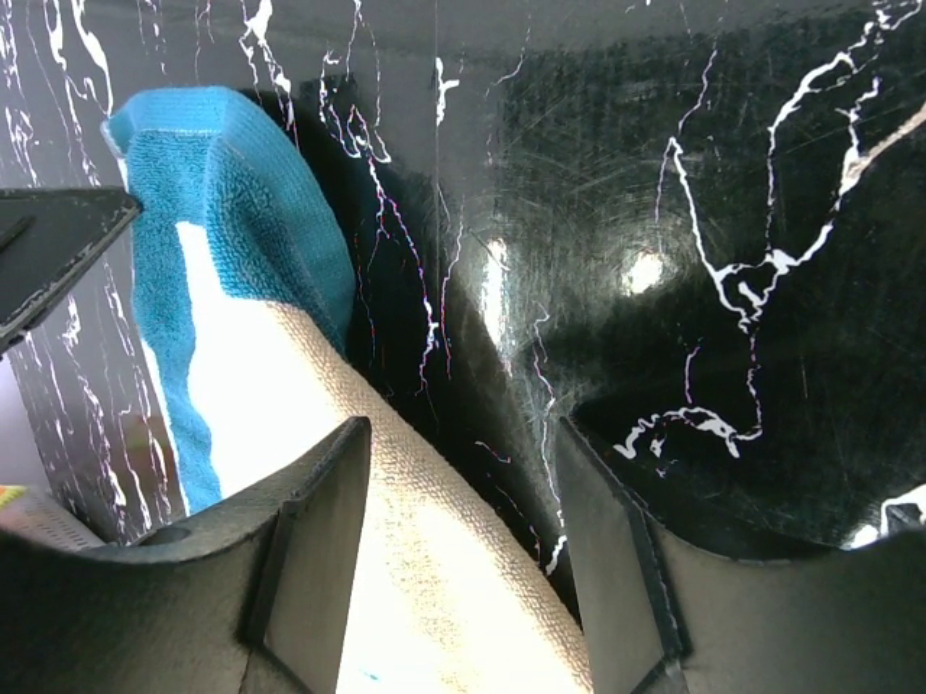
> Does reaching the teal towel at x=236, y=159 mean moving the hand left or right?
Left, judging by the image.
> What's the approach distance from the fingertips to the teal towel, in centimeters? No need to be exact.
It's 7 centimeters.
